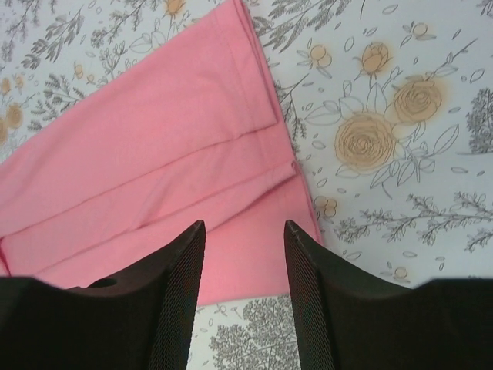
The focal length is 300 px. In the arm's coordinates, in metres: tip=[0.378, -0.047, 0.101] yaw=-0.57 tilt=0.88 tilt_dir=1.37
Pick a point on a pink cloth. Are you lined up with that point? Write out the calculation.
Pink cloth: pixel (180, 142)
Spot straight below the gripper: (291, 206)
Offset right in the image ≈ -0.100 m
Offset up in the image ≈ 0.050 m
Image right, in the arm's axes = (cos(yaw), sin(yaw)) = (cos(-0.57), sin(-0.57)) = (0.842, -0.540)
Image up, in the arm's axes = (-sin(yaw), cos(yaw)) = (0.540, 0.842)
Move = offset right · image right + offset up · image up = -0.100 · (0.842, -0.540) + 0.050 · (0.540, 0.842) = (-0.057, 0.096) m
Goal = tip + move = (0.378, -0.047) + (-0.057, 0.096) = (0.321, 0.049) m
Length of the move = √((-0.057)² + 0.096²) = 0.112 m
Lined up (within 0.02 m)? 0.112 ≥ 0.02, so no
